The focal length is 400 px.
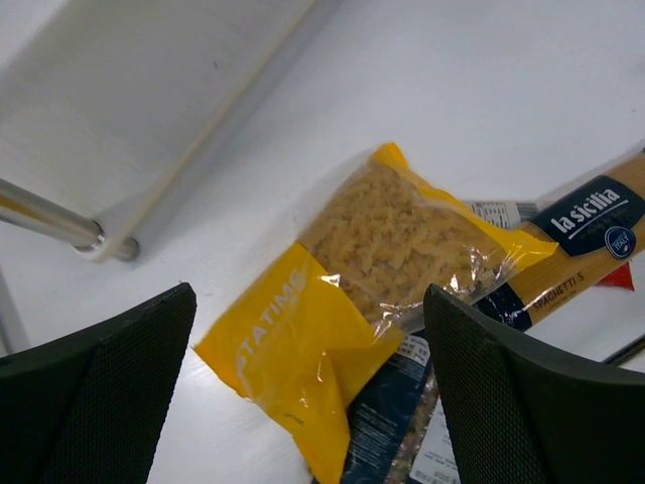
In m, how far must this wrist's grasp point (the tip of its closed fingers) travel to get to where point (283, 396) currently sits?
0.153

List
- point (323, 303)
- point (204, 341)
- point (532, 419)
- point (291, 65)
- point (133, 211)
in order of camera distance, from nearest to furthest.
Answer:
point (532, 419)
point (323, 303)
point (133, 211)
point (204, 341)
point (291, 65)

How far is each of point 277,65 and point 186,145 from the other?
0.165 meters

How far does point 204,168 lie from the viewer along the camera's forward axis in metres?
0.424

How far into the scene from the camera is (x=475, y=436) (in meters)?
0.096

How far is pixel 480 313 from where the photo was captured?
107mm

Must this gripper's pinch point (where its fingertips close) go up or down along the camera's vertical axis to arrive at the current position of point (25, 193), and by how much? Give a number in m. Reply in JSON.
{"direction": "up", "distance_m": 0.051}

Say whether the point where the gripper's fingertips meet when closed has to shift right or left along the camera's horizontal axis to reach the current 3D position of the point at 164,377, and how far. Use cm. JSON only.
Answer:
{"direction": "left", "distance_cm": 4.2}

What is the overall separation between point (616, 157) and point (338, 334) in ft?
1.223

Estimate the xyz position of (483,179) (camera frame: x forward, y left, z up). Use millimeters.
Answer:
(417, -170, 70)

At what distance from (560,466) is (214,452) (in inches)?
14.40

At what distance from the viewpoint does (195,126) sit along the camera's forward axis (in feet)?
1.180

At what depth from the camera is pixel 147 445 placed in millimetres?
109

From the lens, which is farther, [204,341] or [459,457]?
[204,341]

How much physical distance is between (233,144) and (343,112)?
0.125 metres

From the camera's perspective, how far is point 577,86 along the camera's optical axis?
1.439 feet

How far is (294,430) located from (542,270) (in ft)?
0.806

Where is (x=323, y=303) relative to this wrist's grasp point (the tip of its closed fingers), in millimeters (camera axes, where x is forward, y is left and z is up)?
(138, -6, -25)

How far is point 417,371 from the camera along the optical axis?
31.4 centimetres

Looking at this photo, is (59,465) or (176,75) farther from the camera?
(176,75)

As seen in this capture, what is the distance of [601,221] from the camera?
0.360m

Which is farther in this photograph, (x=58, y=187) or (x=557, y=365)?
(x=58, y=187)

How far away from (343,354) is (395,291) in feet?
0.200

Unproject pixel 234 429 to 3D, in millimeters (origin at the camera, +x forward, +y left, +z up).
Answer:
(369, 83, -172)

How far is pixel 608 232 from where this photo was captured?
0.355 metres

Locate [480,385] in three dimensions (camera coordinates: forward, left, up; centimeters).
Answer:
(9.3, -3.7, -3.3)

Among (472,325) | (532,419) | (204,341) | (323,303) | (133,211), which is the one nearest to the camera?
(532,419)
